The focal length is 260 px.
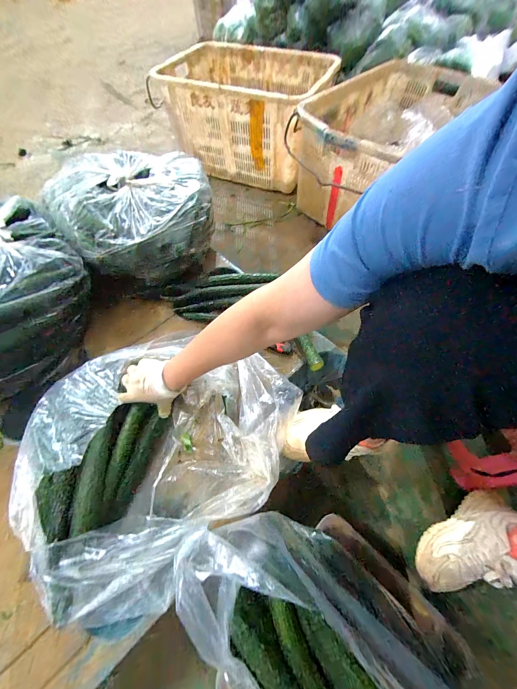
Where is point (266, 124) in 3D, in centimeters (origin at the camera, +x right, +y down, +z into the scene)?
(3.1, -81.1, 96.0)

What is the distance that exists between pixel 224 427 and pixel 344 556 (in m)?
0.28

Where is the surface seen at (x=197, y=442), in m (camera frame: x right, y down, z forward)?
(-0.125, 0.202, 0.535)

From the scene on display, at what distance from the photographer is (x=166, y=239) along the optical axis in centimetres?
65.7

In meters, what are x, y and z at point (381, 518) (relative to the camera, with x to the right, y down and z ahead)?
(0.282, 0.398, 0.595)

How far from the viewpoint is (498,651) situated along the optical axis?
17.92 inches

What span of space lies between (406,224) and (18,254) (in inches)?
28.45

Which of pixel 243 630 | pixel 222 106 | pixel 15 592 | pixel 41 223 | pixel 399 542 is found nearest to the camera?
pixel 243 630

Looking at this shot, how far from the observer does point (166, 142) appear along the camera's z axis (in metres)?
1.41

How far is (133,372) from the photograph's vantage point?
0.52m

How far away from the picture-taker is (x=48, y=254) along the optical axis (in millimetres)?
567

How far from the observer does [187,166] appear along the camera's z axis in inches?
29.73

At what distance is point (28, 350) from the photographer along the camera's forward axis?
57.1 cm

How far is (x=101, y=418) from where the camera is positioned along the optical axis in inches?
19.44

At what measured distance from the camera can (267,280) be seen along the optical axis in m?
0.74

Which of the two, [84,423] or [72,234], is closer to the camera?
[84,423]

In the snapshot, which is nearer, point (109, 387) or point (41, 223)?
point (109, 387)

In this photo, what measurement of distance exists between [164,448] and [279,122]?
1116 millimetres

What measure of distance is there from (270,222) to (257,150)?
0.28 meters

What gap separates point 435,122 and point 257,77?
2.500ft

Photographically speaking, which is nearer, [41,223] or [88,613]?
[88,613]

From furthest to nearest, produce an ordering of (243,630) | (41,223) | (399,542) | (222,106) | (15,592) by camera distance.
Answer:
(222,106)
(41,223)
(399,542)
(15,592)
(243,630)

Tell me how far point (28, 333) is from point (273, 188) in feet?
3.48
